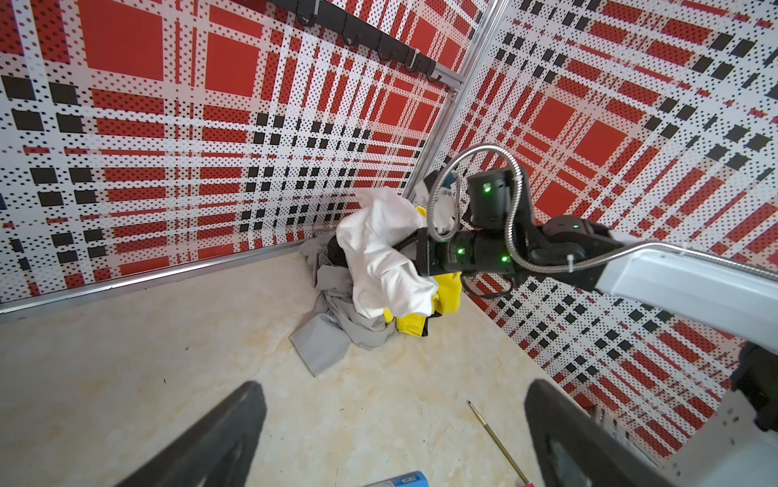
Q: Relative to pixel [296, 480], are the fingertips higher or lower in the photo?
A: higher
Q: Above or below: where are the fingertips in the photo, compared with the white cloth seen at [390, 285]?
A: below
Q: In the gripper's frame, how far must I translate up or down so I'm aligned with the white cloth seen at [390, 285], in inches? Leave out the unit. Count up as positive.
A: -6.2
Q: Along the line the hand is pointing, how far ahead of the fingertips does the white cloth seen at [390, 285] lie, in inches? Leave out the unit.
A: 11.3
